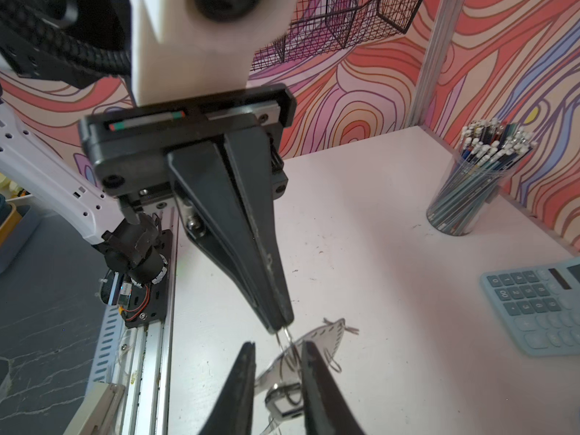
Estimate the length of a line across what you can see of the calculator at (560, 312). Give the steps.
True span ~ 13.1 cm
Opposite edges: (556, 263), (565, 354)
Apparent span = sqrt((565 - 556)**2 + (354 - 263)**2) = 91 px
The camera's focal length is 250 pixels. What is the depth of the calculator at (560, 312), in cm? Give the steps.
Distance from the camera = focal length * true span / apparent span = 250 * 13.1 / 91 = 36.0 cm
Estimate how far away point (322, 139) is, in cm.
76.0
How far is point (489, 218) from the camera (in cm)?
49.8
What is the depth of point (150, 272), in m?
0.463
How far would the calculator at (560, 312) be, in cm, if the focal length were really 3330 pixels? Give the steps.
Distance from the camera = focal length * true span / apparent span = 3330 * 13.1 / 91 = 479.4 cm
